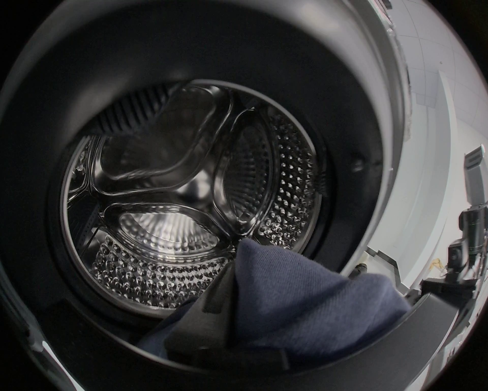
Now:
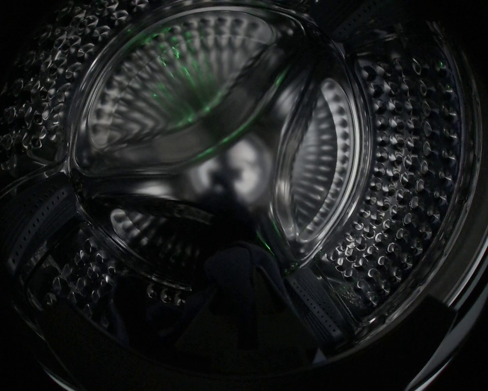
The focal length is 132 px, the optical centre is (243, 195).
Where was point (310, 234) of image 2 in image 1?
[247, 218]
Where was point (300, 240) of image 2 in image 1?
[240, 221]
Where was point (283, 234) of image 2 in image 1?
[226, 218]
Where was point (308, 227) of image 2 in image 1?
[245, 214]
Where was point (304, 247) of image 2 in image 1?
[244, 225]
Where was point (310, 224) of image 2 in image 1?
[244, 211]
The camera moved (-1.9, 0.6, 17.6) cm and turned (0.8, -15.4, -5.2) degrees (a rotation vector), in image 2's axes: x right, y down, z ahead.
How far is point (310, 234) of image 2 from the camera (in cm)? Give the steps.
Same point in image 1: (247, 218)
Lens distortion: too large to triangulate
Estimated depth ≈ 25.0 cm
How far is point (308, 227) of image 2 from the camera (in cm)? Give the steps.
Same point in image 1: (245, 214)
Lens distortion: too large to triangulate
Estimated depth ≈ 24.1 cm
